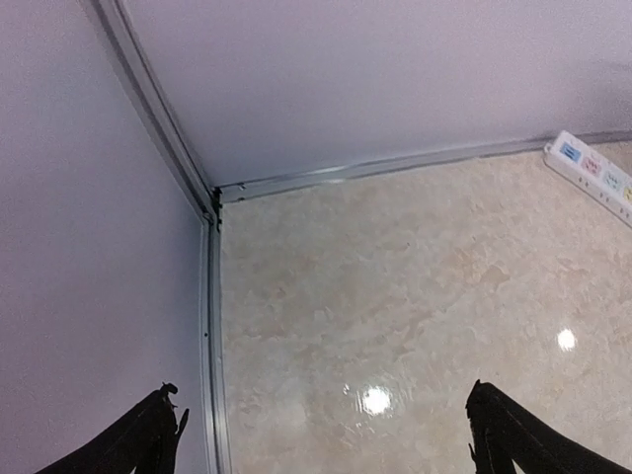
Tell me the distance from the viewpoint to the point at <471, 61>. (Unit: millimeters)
392 mm

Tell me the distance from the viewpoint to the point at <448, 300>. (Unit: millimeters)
377 mm

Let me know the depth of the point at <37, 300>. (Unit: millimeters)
171 mm

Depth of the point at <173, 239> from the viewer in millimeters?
413 mm

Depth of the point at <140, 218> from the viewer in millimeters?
337 mm

